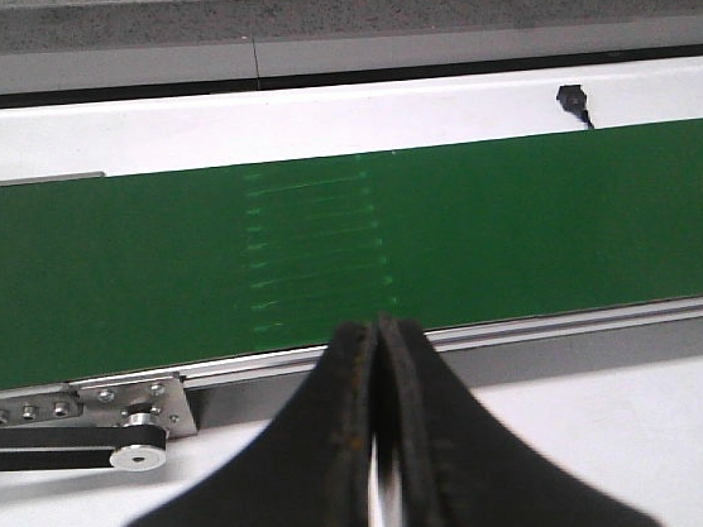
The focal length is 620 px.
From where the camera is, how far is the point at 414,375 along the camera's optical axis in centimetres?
9.5

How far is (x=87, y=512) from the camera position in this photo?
349 millimetres

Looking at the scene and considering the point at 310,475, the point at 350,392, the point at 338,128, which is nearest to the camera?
the point at 310,475

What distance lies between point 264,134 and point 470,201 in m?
0.225

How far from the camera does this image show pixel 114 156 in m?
0.523

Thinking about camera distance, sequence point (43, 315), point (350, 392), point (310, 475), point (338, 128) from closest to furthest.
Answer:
point (310, 475), point (350, 392), point (43, 315), point (338, 128)

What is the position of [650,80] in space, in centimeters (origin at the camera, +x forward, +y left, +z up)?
(59.4, -29.4, 18.0)

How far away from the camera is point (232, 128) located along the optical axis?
1.792 ft

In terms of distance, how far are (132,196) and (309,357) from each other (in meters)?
0.163

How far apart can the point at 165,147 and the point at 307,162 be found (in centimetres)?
17.5

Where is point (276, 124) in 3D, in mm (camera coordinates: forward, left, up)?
(550, 67, 124)

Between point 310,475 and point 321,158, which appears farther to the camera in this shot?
point 321,158

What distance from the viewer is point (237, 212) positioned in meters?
0.389

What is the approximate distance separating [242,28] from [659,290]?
1.279ft

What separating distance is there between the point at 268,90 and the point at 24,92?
8.57 inches

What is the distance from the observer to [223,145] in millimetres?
532

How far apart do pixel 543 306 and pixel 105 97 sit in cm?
45.2

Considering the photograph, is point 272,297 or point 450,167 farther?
point 450,167

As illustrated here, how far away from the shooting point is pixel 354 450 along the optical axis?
76mm

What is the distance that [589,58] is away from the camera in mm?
609

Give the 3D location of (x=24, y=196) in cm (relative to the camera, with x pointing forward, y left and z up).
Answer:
(40.0, 20.6, 4.3)

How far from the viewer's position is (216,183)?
1.330 feet

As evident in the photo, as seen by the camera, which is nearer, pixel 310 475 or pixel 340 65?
pixel 310 475
